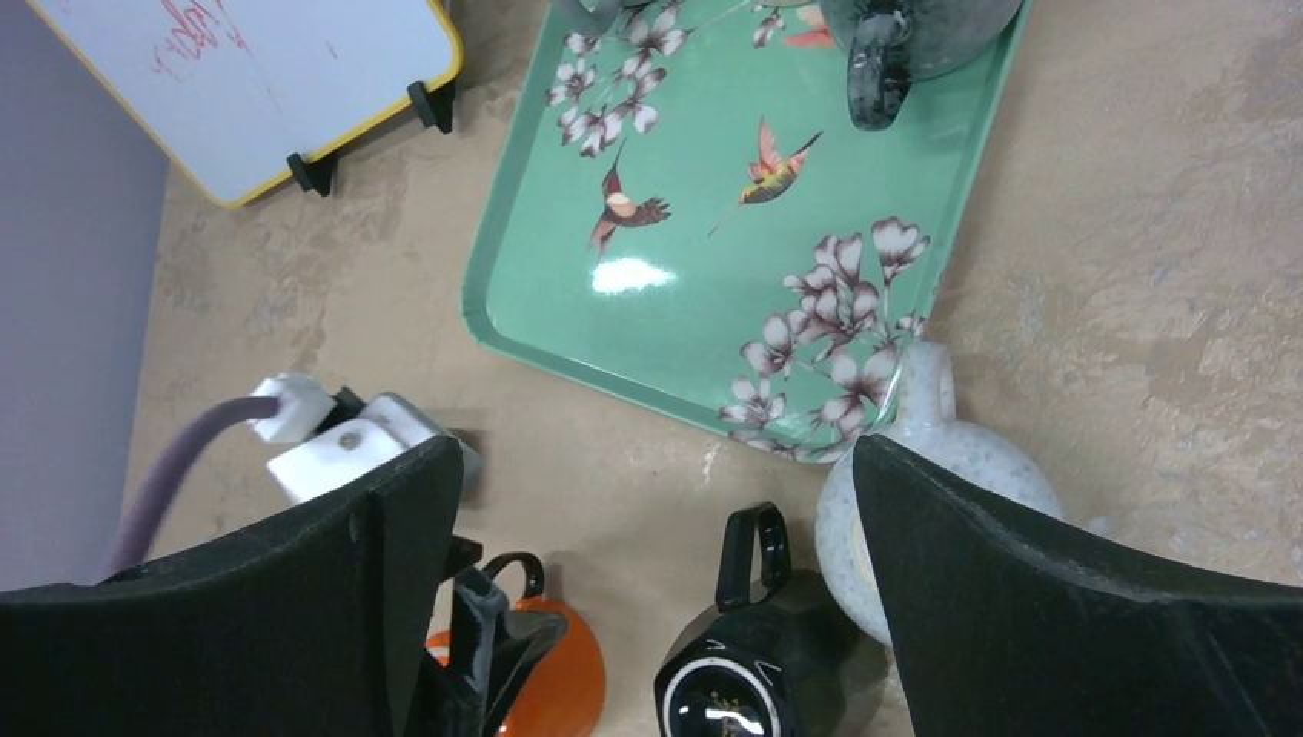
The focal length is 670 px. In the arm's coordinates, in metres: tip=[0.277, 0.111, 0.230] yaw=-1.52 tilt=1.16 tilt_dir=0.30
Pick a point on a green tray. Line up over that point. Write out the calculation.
Green tray: at (739, 326)
Spot straight below the gripper: (876, 481)
Error right in the image: about -0.069 m
Error up in the image: about 0.089 m
Image right, in the arm's axes = (cos(yaw), sin(yaw)) = (cos(-1.52), sin(-1.52)) = (0.051, -0.999)
Image up, in the arm's axes = (-sin(yaw), cos(yaw)) = (0.999, 0.051)
Move = error right * image right + error up * image up = -0.069 * (0.051, -0.999) + 0.089 * (0.999, 0.051) = (0.085, 0.073) m
New position = tip + move = (0.277, 0.111) + (0.085, 0.073) = (0.362, 0.184) m
Distance to move = sqrt(0.085^2 + 0.073^2) = 0.112 m
Lined up before the move (within 0.02 m)? 0.112 >= 0.02, so no
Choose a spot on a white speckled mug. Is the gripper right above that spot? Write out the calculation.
White speckled mug: at (956, 444)
Spot straight below the gripper: (876, 481)
Error right in the image: about 0.047 m
Error up in the image: about 0.010 m
Image right, in the arm's axes = (cos(yaw), sin(yaw)) = (cos(-1.52), sin(-1.52)) = (0.051, -0.999)
Image up, in the arm's axes = (-sin(yaw), cos(yaw)) = (0.999, 0.051)
Move = error right * image right + error up * image up = 0.047 * (0.051, -0.999) + 0.010 * (0.999, 0.051) = (0.012, -0.046) m
New position = tip + move = (0.277, 0.111) + (0.012, -0.046) = (0.289, 0.065) m
Distance to move = sqrt(0.012^2 + (-0.046)^2) = 0.048 m
Lined up (within 0.02 m)? 0.048 >= 0.02, so no
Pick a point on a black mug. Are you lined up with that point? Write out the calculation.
Black mug: at (772, 668)
Spot straight below the gripper: (876, 481)
Error right in the image: about -0.018 m
Error up in the image: about -0.070 m
Image right, in the arm's axes = (cos(yaw), sin(yaw)) = (cos(-1.52), sin(-1.52)) = (0.051, -0.999)
Image up, in the arm's axes = (-sin(yaw), cos(yaw)) = (0.999, 0.051)
Move = error right * image right + error up * image up = -0.018 * (0.051, -0.999) + (-0.070) * (0.999, 0.051) = (-0.071, 0.014) m
New position = tip + move = (0.277, 0.111) + (-0.071, 0.014) = (0.206, 0.125) m
Distance to move = sqrt((-0.071)^2 + 0.014^2) = 0.072 m
Lined up (within 0.02 m)? 0.072 >= 0.02, so no
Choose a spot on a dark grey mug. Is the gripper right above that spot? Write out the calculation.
Dark grey mug: at (907, 39)
Spot straight below the gripper: (876, 481)
Error right in the image: about 0.042 m
Error up in the image: about 0.189 m
Image right, in the arm's axes = (cos(yaw), sin(yaw)) = (cos(-1.52), sin(-1.52)) = (0.051, -0.999)
Image up, in the arm's axes = (-sin(yaw), cos(yaw)) = (0.999, 0.051)
Move = error right * image right + error up * image up = 0.042 * (0.051, -0.999) + 0.189 * (0.999, 0.051) = (0.191, -0.032) m
New position = tip + move = (0.277, 0.111) + (0.191, -0.032) = (0.468, 0.079) m
Distance to move = sqrt(0.191^2 + (-0.032)^2) = 0.194 m
Lined up (within 0.02 m)? 0.194 >= 0.02, so no
